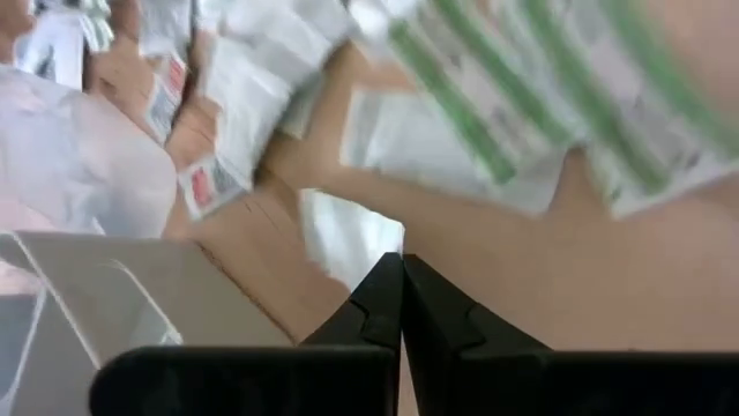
The depth of point (38, 388) is 202 millimetres.
The camera is separated from point (346, 281) by 162 millimetres.
The camera depth at point (10, 210) is 254 millimetres.
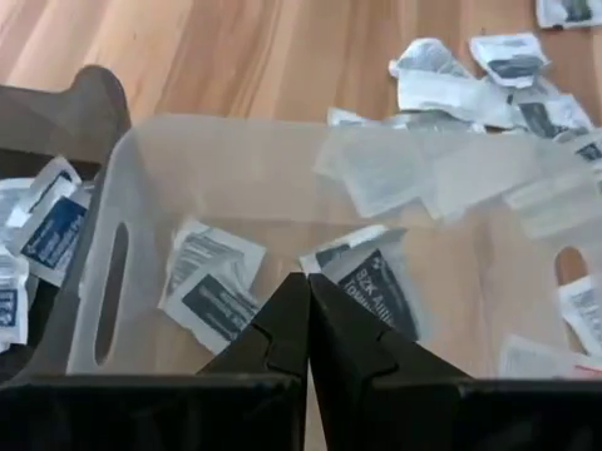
The depth of point (496, 300) is 232 millimetres.
The camera is separated from point (190, 282) by 205 millimetres.
The camera depth at point (340, 85) is 275 millimetres.
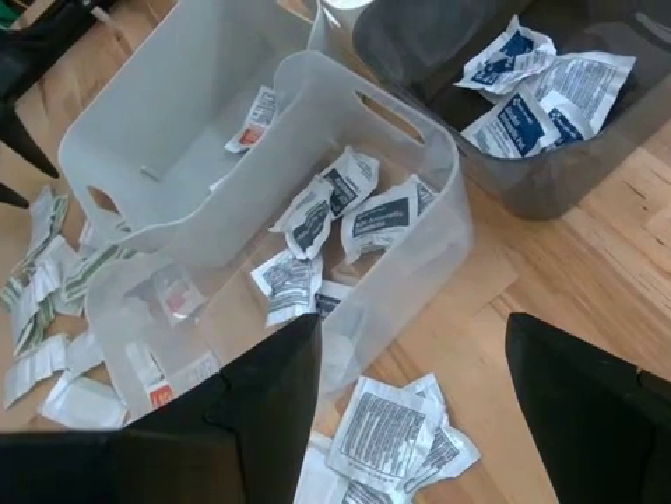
The depth of point (304, 213) is 304 millimetres.
The camera is separated from point (565, 185) by 208 millimetres.
The camera depth at point (62, 219) is 461 millimetres.
